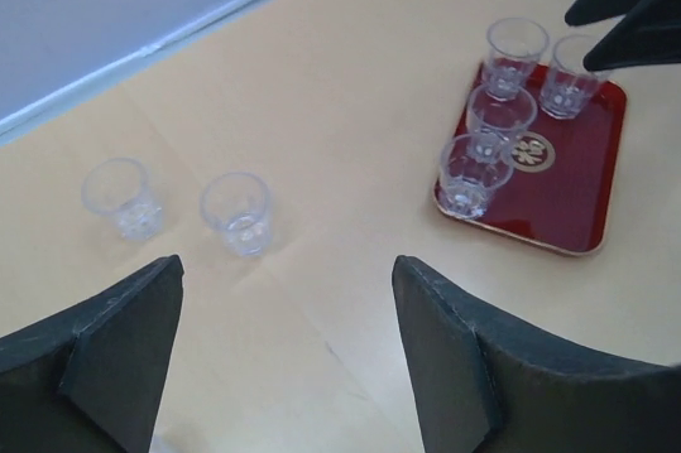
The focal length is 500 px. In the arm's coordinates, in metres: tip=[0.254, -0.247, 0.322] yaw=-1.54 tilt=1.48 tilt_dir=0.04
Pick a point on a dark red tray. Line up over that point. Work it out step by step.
Dark red tray: pixel (551, 207)
Spot straight below the gripper: (329, 439)
Error right in the image ≈ 0.231 m
Error up in the image ≈ 0.209 m
Image right, in the arm's axes = (cos(yaw), sin(yaw)) = (cos(-1.54), sin(-1.54)) = (0.031, -1.000)
Image up, in the arm's axes = (-sin(yaw), cos(yaw)) = (1.000, 0.031)
Move = error right · image right + error up · image up = 0.231 · (0.031, -1.000) + 0.209 · (1.000, 0.031) = (0.216, -0.225) m
Target = tip + move = (0.254, -0.247) + (0.216, -0.225) = (0.470, -0.472) m
Length of the move = √(0.216² + (-0.225)²) = 0.312 m
Lined up before the move (within 0.02 m)? 0.312 ≥ 0.02, so no
